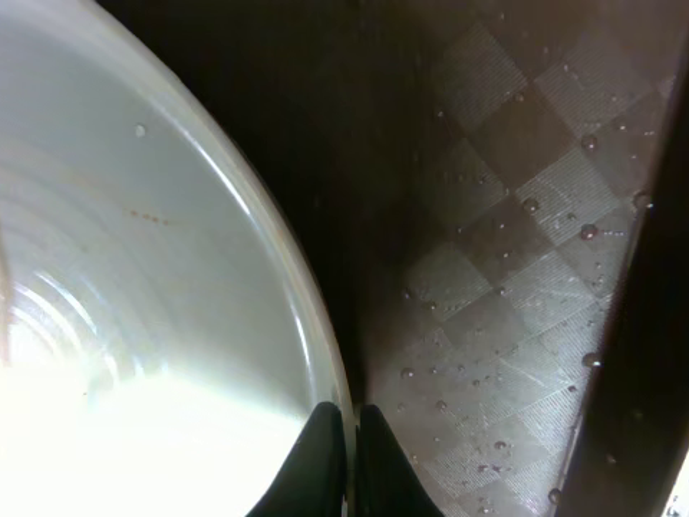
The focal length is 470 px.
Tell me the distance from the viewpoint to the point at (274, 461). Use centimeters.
From the lens, the point at (274, 461) is about 11.3 cm away.
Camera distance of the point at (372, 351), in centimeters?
The estimated depth of the point at (372, 351) from the camera is 9.9 cm.
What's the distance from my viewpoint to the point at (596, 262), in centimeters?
The point at (596, 262) has a depth from the camera of 8.4 cm.
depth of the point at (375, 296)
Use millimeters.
The estimated depth of the point at (375, 296) from the camera is 94 mm.
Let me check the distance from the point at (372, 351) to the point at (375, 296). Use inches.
A string stretched from the point at (372, 351) to the point at (375, 296) would measure 0.5 in.
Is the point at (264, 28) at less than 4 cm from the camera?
Nope
